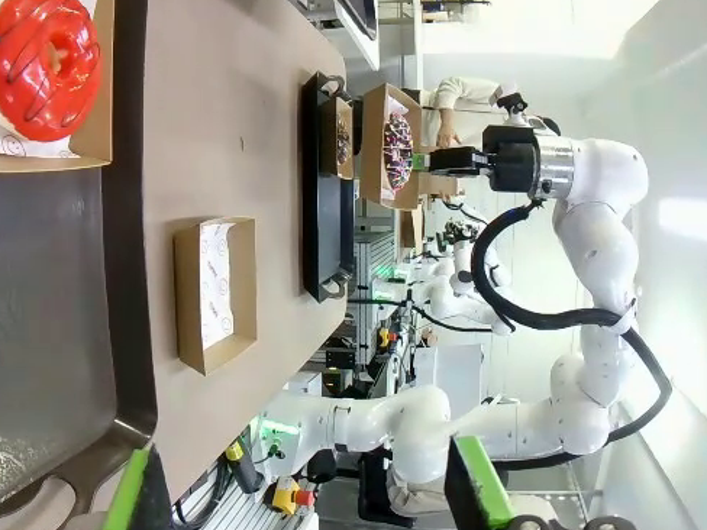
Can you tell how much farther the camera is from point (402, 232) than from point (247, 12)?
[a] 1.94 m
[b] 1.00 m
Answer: a
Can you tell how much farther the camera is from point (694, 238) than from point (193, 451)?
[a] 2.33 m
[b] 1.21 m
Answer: a
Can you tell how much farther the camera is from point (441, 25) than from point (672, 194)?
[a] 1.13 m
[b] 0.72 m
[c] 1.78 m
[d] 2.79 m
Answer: a
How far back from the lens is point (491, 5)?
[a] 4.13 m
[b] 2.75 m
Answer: a
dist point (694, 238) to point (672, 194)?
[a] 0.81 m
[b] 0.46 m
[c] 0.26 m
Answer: b
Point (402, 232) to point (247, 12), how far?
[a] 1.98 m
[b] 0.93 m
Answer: a
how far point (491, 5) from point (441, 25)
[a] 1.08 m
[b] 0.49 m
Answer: b
